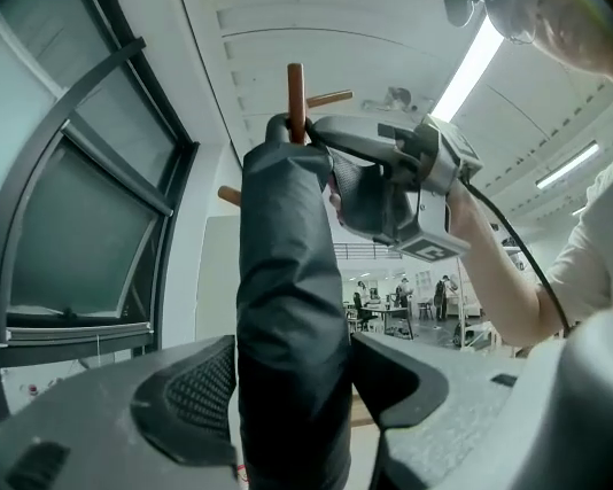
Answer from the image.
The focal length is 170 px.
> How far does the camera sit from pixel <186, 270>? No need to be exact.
95 centimetres
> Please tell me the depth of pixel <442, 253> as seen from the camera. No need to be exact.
14 centimetres
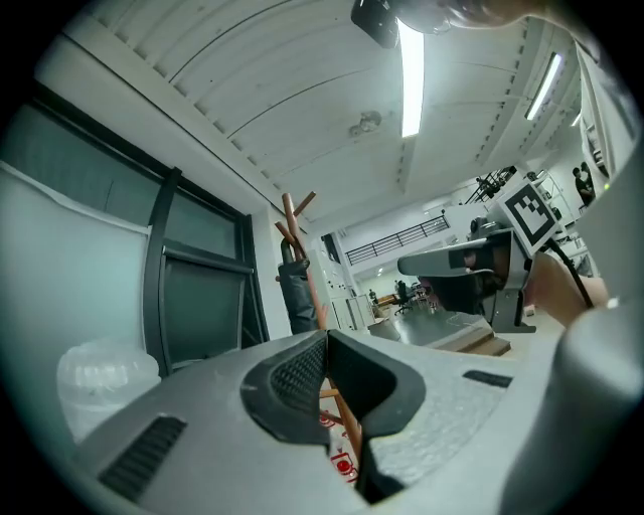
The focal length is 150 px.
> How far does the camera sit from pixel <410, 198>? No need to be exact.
253 centimetres
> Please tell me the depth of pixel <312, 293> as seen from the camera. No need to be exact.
36 centimetres
